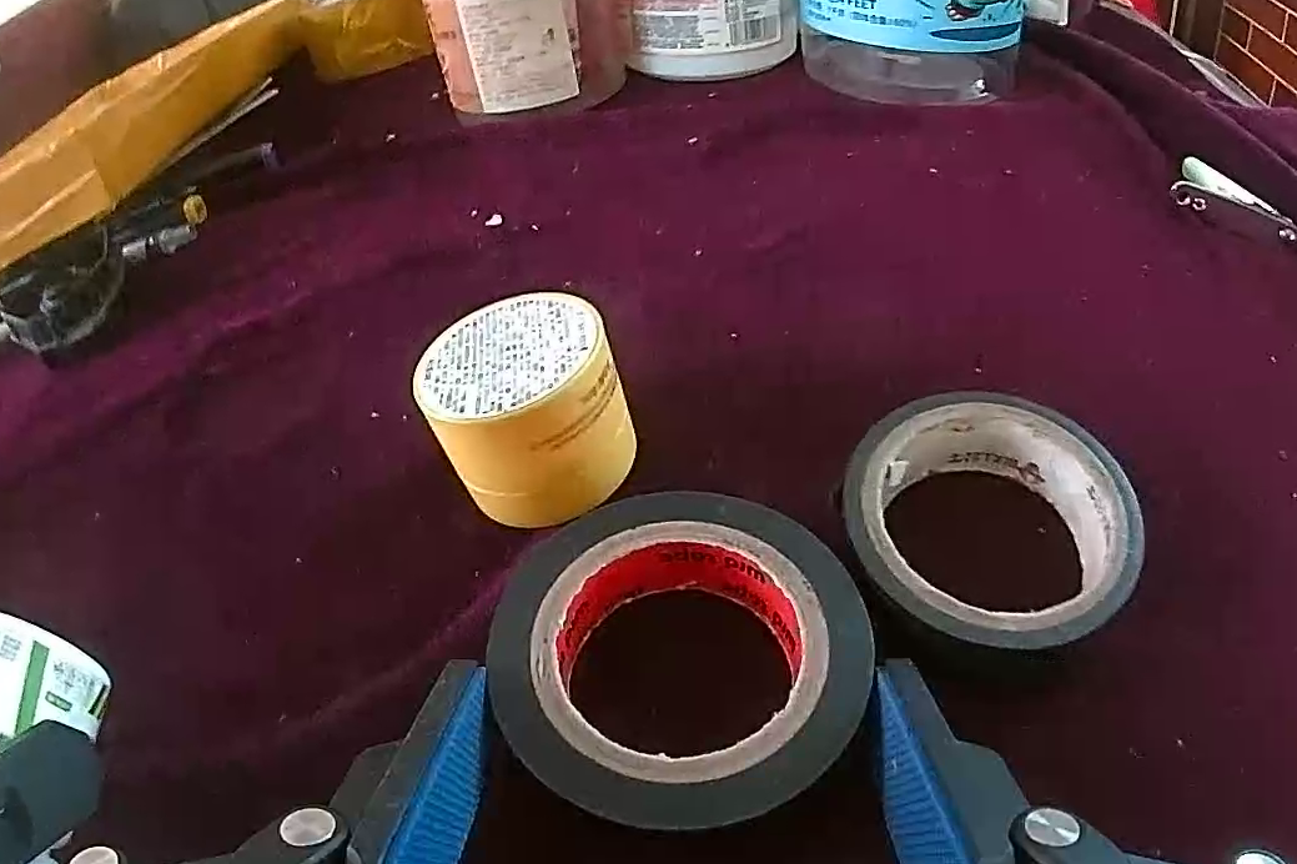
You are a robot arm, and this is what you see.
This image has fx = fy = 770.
(1) where is the maroon cloth at (835, 279) relative to the black tape roll at (730, 548) in camera left/right, up/down, forward/back terms? Answer in millimeters. Roughly is fine.
Solution: right by 36, up by 68 and forward by 78
(2) Check this for me: is the black tape roll wider than 37 mm? Write 1 for yes and 0 for no.
Solution: 1
